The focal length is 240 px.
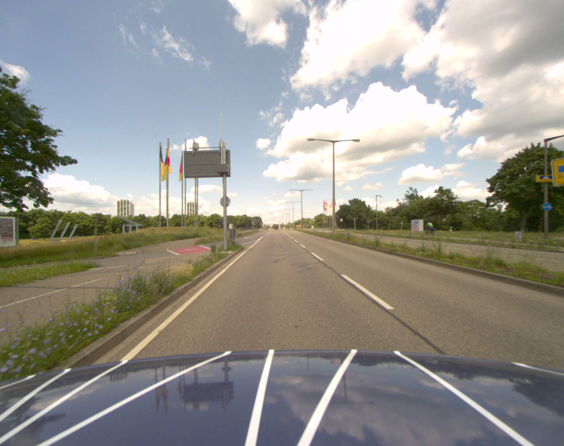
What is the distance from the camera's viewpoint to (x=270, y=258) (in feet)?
40.3

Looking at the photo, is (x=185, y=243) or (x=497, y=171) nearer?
(x=185, y=243)

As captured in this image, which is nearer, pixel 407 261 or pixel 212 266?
pixel 212 266

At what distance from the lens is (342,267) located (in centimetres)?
915

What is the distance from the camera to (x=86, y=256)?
50.7 feet

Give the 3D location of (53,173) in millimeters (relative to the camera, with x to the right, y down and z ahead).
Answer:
(-14305, -3085, 14691)

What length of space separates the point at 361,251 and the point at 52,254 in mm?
20017

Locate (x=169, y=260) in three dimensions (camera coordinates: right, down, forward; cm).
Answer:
(-581, 190, 1225)

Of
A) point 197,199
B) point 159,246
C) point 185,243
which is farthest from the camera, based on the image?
point 197,199

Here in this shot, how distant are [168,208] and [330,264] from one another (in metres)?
54.3

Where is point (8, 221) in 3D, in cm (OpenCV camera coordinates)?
(-4671, -15, 3963)

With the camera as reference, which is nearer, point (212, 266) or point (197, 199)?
point (212, 266)

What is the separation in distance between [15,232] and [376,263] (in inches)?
2315

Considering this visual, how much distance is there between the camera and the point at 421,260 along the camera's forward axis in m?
9.37

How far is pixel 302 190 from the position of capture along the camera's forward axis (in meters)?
59.7

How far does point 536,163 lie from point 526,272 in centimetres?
4555

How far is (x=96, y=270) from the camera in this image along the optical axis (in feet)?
32.2

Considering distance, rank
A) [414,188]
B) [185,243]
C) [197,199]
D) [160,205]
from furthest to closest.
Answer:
[414,188], [197,199], [160,205], [185,243]

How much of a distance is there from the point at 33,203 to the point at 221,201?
44.3 feet

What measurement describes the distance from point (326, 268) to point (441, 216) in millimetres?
56341

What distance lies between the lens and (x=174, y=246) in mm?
24014

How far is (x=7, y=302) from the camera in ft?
15.7

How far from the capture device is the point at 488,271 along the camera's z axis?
22.1ft
